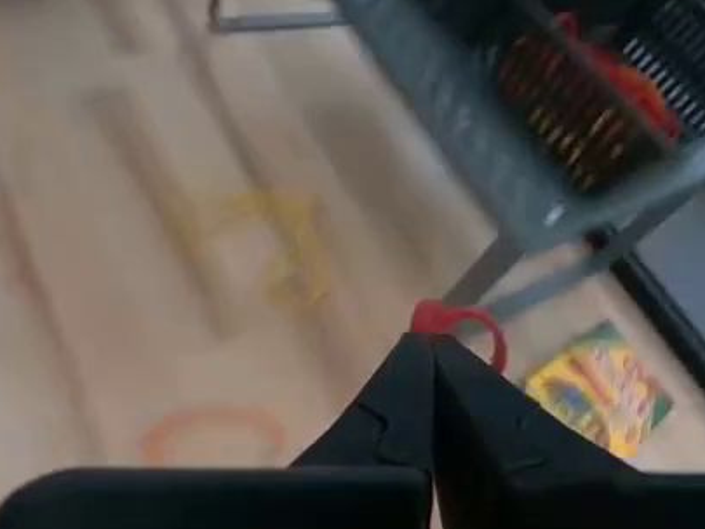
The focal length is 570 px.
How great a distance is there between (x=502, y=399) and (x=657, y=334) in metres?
0.42

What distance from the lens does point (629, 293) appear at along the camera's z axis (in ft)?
1.47

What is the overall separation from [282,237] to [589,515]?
335mm

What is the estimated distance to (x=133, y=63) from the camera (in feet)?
1.34

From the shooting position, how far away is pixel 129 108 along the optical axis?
0.39 m

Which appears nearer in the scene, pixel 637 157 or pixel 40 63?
pixel 637 157

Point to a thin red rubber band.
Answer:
(458, 329)

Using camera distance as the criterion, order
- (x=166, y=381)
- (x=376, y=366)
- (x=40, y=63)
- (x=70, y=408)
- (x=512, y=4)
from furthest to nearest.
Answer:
1. (x=40, y=63)
2. (x=376, y=366)
3. (x=166, y=381)
4. (x=70, y=408)
5. (x=512, y=4)

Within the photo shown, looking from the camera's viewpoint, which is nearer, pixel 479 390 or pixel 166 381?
pixel 479 390

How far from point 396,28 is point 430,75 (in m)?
0.04

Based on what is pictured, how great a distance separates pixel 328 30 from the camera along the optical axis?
19.86 inches

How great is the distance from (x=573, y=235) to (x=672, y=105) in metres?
0.15

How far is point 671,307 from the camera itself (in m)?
0.43

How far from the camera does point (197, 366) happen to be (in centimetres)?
30.8

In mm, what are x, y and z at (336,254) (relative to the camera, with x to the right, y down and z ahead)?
(-10, -6, 377)

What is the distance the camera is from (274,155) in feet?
1.33

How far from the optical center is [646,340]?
1.401ft

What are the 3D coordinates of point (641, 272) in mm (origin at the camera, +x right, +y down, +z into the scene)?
(233, 6, 441)
